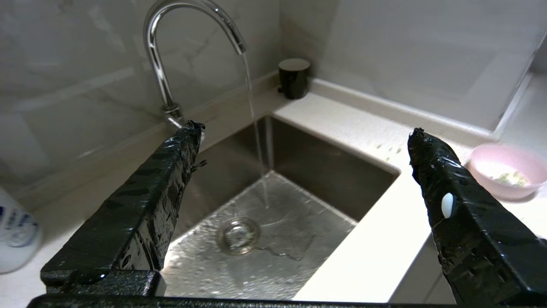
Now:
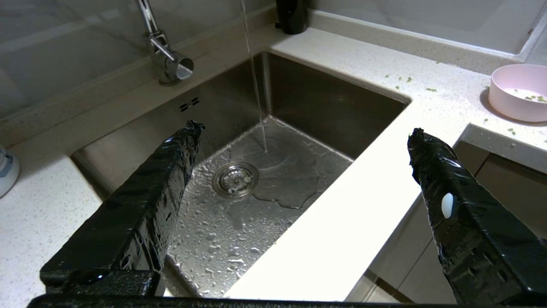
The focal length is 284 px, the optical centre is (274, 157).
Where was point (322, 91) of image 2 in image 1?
[320, 154]
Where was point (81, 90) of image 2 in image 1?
[102, 156]
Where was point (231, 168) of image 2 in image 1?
[234, 223]
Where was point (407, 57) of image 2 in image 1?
[397, 127]
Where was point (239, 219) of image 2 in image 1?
[241, 277]
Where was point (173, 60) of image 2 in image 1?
hidden
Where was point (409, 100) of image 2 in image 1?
[398, 172]
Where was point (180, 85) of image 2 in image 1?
hidden
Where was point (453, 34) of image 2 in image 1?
[437, 110]
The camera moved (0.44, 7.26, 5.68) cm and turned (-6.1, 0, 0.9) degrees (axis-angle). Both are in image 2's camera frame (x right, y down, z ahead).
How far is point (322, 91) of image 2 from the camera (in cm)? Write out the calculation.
Match in image 1: (320, 154)
Lens distortion: small
Corrected for the turn = (320, 154) rotated by (6.1, 0, -0.9) degrees = (320, 123)
Shift in y = 123 - 91 = 32 px
Pixels from centre = 123 - 157 = -34 px
Depth = (focal length * move down - pixels from centre * move ahead) / shift = (284 * 7.26 - (-34) * 5.68) / 32 = (2061.84 - (-193.12)) / 32 = 2254.96 / 32 = 70.5 cm
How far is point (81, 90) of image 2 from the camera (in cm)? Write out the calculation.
Match in image 1: (102, 156)
Lens distortion: small
Corrected for the turn = (102, 156) rotated by (6.1, 0, -0.9) degrees = (101, 128)
Shift in y = 128 - 90 = 38 px
Pixels from centre = 128 - 157 = -29 px
Depth = (focal length * move down - pixels from centre * move ahead) / shift = (284 * 7.26 - (-29) * 5.68) / 38 = (2061.84 - (-164.72)) / 38 = 2226.56 / 38 = 58.6 cm
